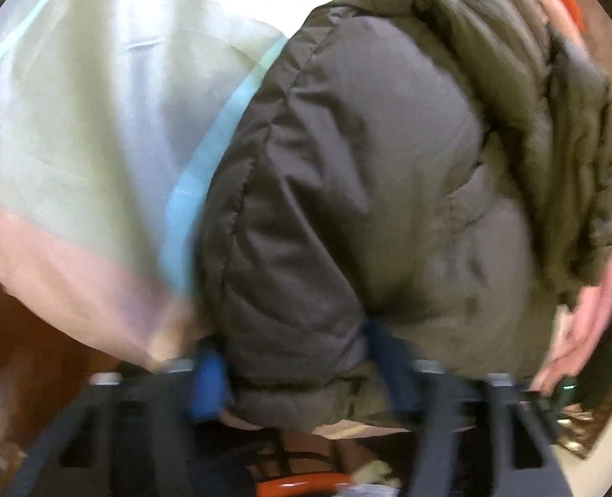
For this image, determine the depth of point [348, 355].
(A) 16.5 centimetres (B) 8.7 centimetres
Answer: B
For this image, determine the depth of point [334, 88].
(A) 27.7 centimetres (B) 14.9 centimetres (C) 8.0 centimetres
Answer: C
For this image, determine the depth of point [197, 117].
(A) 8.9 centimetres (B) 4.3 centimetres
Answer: A
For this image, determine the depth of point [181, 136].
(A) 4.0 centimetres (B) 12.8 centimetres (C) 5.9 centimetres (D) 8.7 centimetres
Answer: D
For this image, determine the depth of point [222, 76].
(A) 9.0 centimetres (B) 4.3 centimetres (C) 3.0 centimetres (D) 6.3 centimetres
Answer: A
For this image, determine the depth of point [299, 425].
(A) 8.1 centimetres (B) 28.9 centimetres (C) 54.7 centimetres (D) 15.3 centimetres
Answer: A
